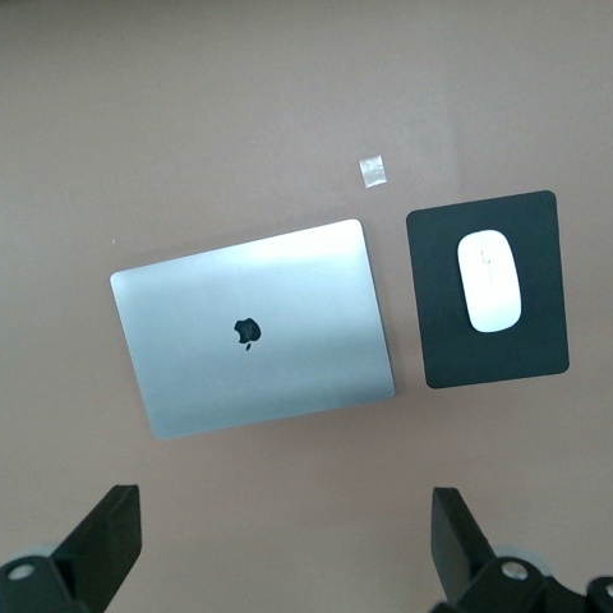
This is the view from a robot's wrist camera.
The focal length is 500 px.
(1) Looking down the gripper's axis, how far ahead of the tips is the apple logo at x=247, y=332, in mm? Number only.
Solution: 413
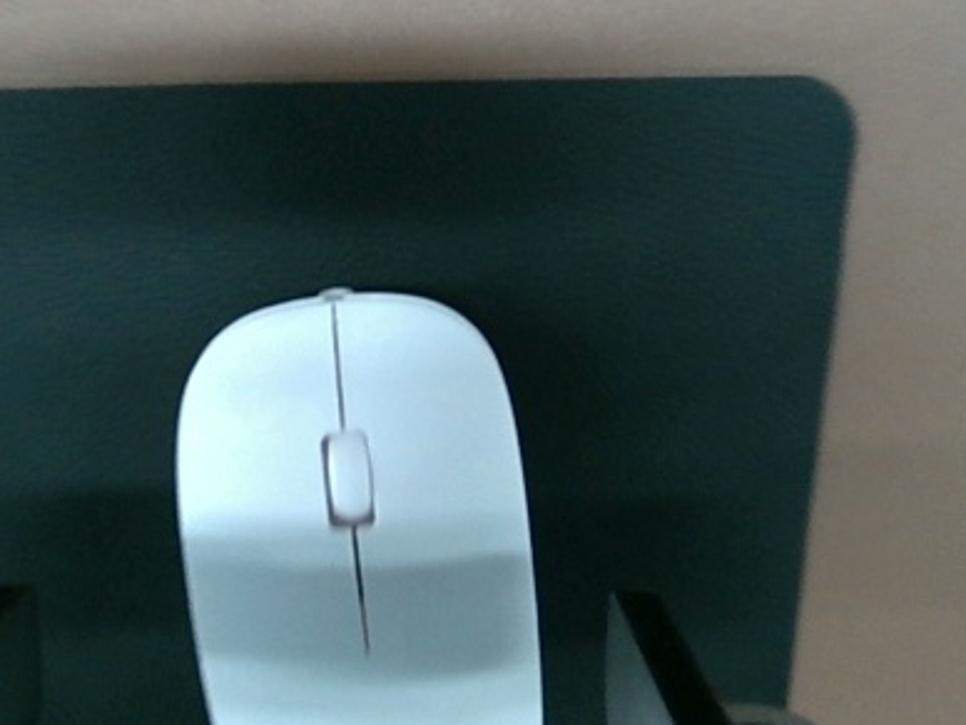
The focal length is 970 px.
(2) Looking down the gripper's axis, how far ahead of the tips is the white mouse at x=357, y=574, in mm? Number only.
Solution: 5
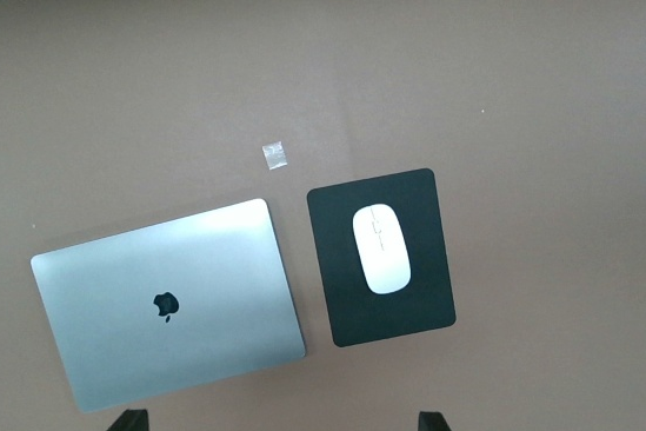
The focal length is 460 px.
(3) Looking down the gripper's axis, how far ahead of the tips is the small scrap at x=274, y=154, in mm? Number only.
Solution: 413
